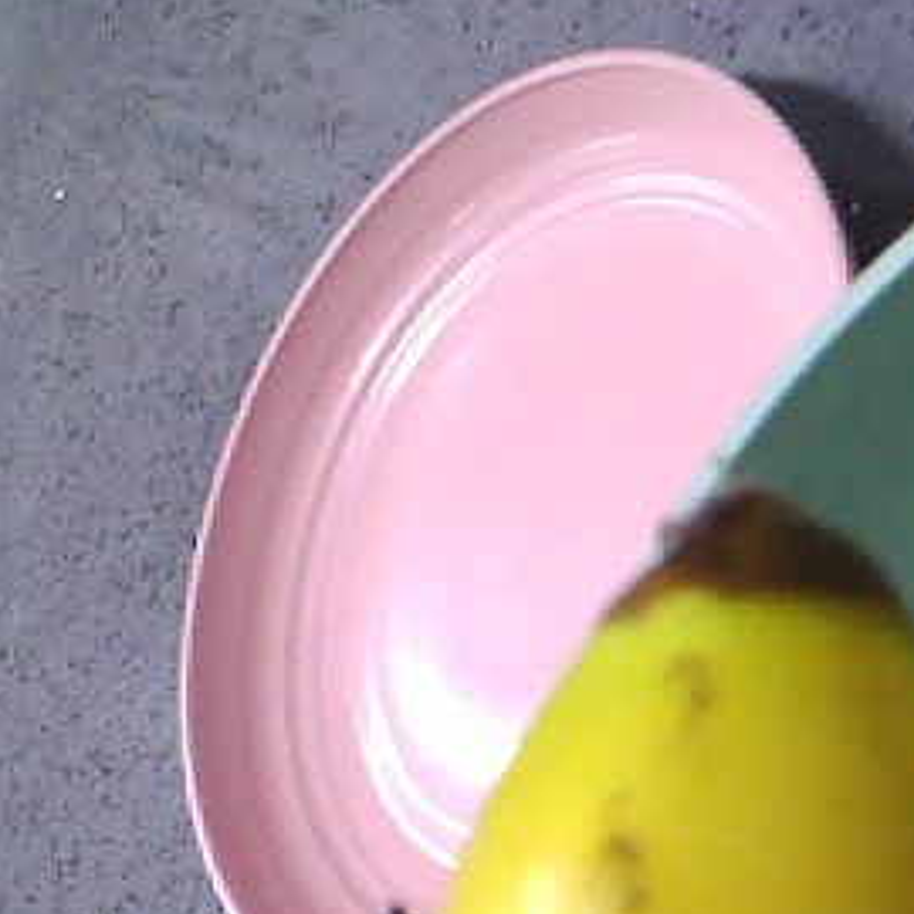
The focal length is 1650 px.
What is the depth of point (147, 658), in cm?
46.1
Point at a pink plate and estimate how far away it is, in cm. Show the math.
Location: (543, 323)
Opposite edges: (206, 851), (711, 73)
Size in the image = √((711 - 206)² + (851 - 73)²) = 928 px
Physical size ≈ 19.6 cm
Depth = focal length × physical size / size in the image = 1650 × 19.6 / 928 = 34.8 cm
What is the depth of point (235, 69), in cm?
52.5
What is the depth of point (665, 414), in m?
0.33
